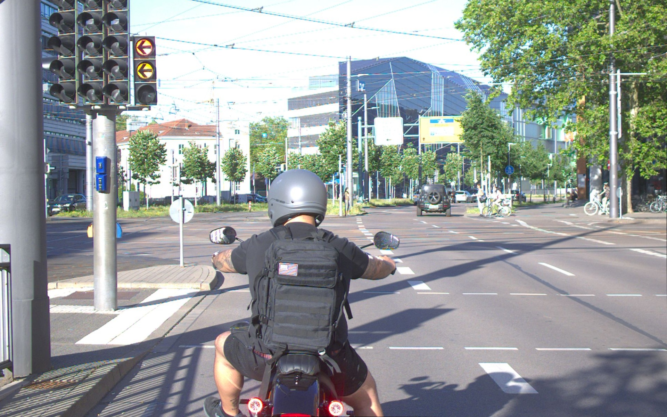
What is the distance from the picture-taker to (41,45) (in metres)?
8.82

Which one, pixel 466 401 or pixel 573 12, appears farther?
pixel 573 12

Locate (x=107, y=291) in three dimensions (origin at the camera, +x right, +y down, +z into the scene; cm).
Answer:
(-315, 122, 1672)

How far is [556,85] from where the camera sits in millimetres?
70704

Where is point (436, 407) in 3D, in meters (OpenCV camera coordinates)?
(0.74, 1.42, 8.34)

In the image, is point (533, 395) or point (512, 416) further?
point (533, 395)

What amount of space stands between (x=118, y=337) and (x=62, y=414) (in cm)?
434

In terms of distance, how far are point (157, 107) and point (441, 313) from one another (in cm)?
420

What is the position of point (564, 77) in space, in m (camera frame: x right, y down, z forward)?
(13.45, -7.25, 68.72)

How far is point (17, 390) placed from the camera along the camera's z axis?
806cm

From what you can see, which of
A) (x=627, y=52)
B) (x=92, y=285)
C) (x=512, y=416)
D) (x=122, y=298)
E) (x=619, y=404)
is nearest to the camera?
(x=512, y=416)

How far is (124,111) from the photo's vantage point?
14108mm

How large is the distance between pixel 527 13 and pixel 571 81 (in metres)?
5.96

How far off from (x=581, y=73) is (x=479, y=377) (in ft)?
188

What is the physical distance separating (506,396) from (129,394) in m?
2.79

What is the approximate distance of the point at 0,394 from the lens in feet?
26.0

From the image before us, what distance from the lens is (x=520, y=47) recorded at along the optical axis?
213ft

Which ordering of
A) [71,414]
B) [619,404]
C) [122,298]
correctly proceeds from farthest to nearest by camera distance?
[122,298]
[619,404]
[71,414]

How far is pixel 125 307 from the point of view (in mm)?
14141

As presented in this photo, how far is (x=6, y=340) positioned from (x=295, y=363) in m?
3.96

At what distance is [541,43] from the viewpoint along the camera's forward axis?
67661 millimetres

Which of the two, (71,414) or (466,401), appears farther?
(466,401)

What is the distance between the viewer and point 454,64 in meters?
37.8
